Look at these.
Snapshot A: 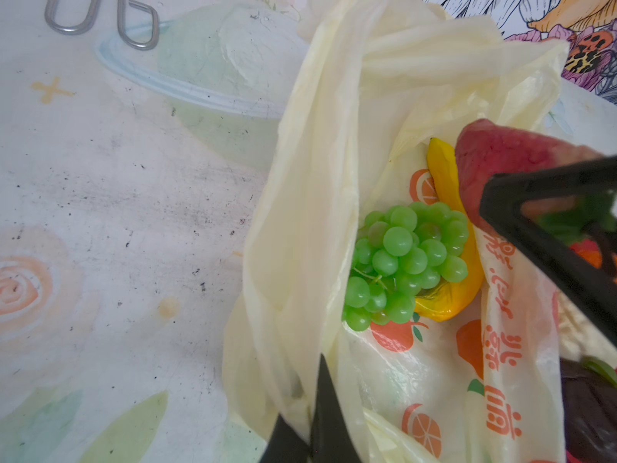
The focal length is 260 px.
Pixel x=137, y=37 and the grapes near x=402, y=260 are twenty-eight centimetres apart.
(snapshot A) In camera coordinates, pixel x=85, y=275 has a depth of sixteen centimetres.
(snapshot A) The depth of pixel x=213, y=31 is twenty-five centimetres.
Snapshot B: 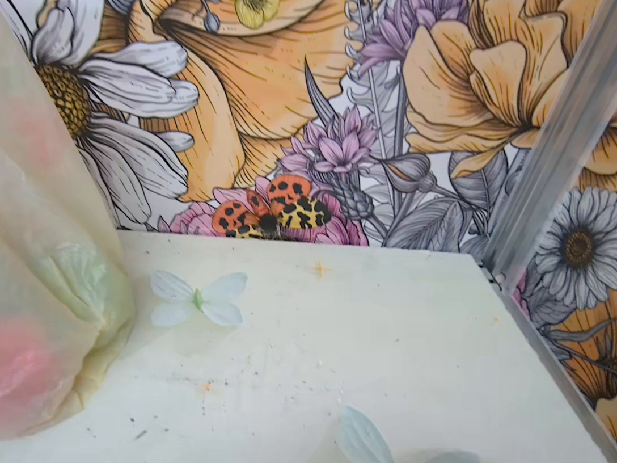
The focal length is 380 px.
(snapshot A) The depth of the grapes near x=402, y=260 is eighteen centimetres.
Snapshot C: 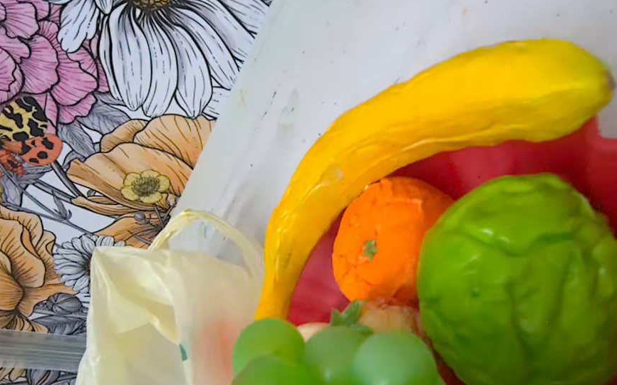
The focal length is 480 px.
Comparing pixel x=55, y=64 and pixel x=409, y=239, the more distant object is pixel x=55, y=64.
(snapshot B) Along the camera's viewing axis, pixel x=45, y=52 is thirty-nine centimetres out.
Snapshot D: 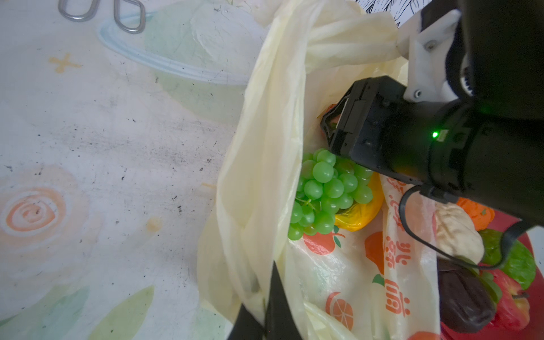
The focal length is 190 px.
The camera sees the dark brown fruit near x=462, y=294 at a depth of eighteen centimetres.
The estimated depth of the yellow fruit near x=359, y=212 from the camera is twenty-one centimetres.
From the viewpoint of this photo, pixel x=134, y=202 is seventeen centimetres away.
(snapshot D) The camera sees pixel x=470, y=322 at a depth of seventeen centimetres.
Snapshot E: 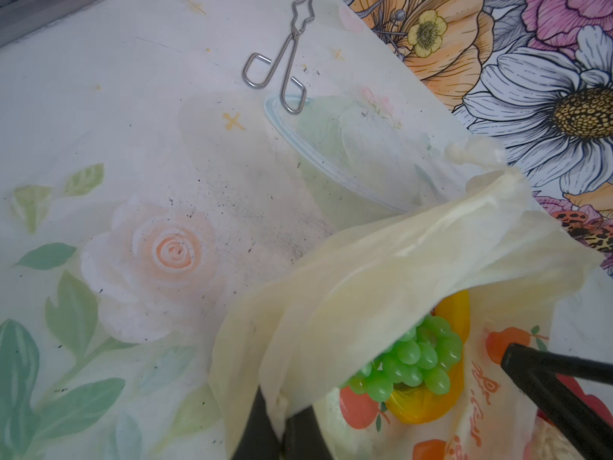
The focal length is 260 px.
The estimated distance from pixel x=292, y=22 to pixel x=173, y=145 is twenty-five centimetres.
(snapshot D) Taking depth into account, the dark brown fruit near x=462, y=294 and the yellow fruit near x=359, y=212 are eleven centimetres apart.
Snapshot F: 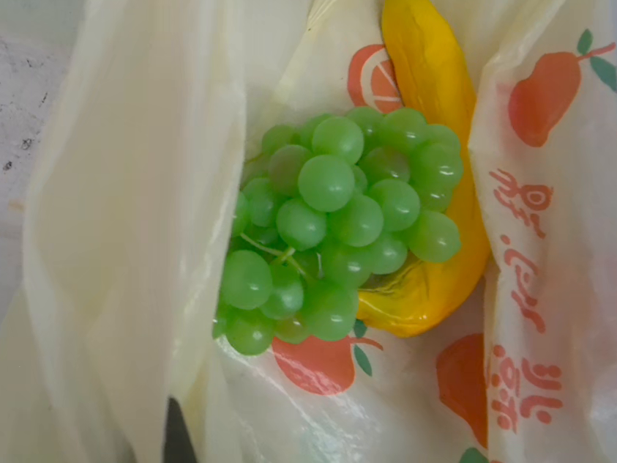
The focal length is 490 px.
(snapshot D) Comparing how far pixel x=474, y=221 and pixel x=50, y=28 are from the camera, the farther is pixel x=474, y=221.
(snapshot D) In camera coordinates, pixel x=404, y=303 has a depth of eighteen centimetres.
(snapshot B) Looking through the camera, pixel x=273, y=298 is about forty centimetres away.
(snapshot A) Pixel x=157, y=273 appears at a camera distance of seventeen centimetres.
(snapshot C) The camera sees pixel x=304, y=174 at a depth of twenty-four centimetres.
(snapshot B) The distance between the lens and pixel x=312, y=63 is forty-two centimetres.
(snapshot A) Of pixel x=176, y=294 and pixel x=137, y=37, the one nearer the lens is pixel x=176, y=294.
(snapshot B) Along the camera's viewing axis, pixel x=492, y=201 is fifty-two centimetres out.
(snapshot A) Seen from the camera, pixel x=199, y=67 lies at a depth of twenty-three centimetres.
